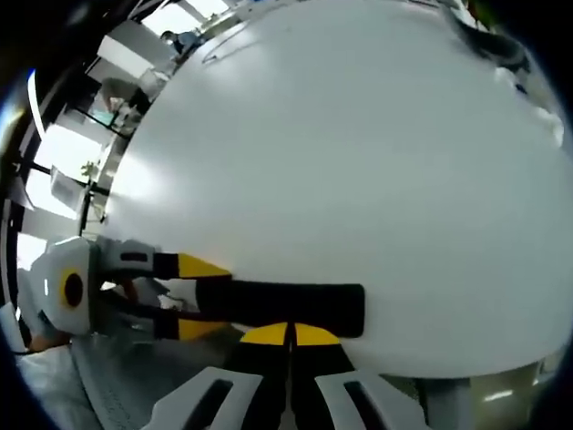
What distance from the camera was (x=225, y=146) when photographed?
0.228 m

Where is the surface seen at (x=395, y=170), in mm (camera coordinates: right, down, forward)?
(86, -36, 132)

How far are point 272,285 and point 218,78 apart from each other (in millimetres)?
439

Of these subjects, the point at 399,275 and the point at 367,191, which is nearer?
the point at 399,275

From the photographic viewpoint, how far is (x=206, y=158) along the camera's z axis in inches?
9.42

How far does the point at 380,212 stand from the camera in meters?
0.129

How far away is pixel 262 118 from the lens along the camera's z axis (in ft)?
0.701

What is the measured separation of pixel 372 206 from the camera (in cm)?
13.3

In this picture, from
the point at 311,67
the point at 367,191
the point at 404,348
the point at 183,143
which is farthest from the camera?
the point at 183,143

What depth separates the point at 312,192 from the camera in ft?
0.515

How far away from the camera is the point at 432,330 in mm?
86

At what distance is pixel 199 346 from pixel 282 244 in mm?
141

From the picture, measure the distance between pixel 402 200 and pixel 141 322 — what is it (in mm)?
227

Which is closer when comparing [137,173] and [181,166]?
[181,166]

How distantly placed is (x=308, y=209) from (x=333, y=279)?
5.8 centimetres

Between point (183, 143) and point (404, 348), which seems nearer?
point (404, 348)

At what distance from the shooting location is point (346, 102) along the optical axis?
17.0cm

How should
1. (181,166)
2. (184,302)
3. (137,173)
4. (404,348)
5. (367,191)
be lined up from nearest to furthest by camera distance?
(404,348), (367,191), (184,302), (181,166), (137,173)

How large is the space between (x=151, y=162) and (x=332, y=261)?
432 millimetres

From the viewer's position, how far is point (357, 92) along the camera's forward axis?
6.63 inches

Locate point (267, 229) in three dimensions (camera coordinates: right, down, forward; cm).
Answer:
(-1.6, 1.2, 16.5)

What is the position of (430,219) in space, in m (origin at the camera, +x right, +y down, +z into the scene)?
(0.103, 0.001, 0.111)

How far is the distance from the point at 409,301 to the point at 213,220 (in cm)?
19.6
